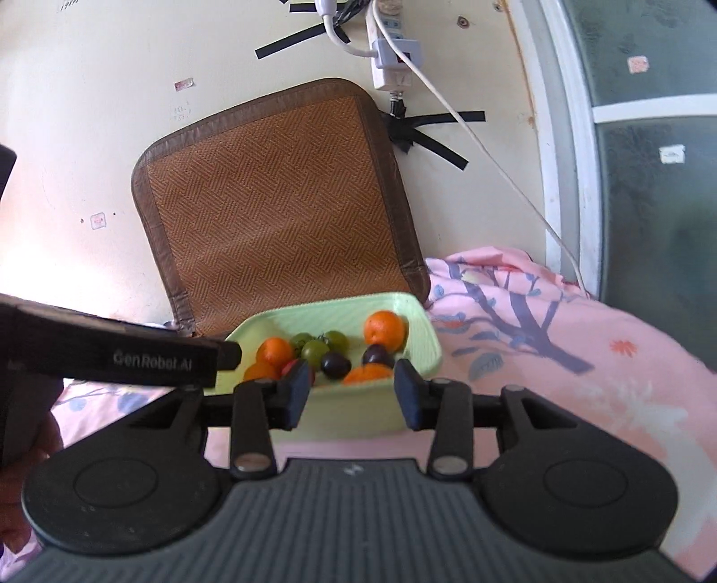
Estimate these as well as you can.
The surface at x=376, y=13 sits 31.1 cm from the camera.
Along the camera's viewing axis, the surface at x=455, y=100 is 43.6 cm out.
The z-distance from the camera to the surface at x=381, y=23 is 31.1 cm.
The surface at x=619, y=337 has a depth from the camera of 24.2 cm.
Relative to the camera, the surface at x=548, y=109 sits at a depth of 40.7 cm.
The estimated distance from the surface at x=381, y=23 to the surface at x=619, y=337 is 43.4 cm.
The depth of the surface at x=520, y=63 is 42.0 cm.
